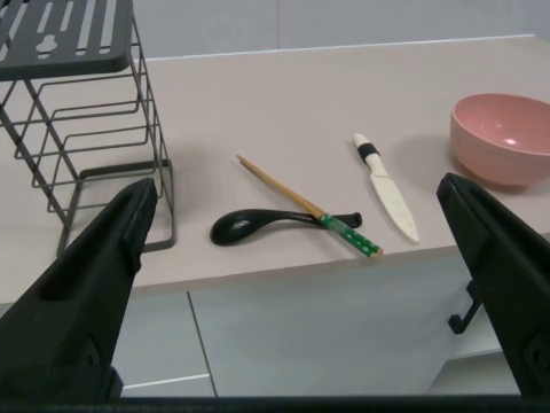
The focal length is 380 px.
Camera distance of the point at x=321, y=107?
I'd say 63.2cm.
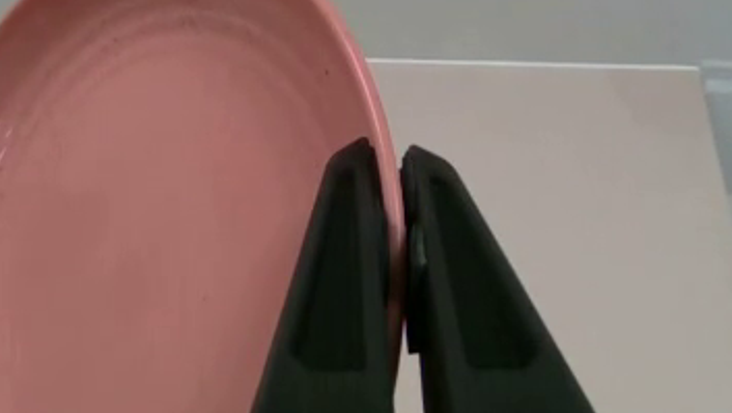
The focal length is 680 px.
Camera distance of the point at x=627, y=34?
I'd say 73.6cm.
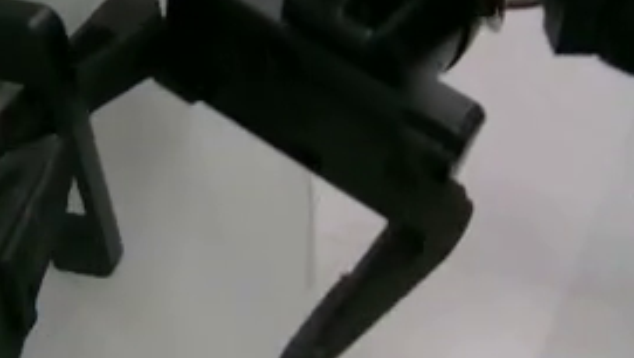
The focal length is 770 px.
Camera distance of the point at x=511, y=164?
I'd say 107.1cm.
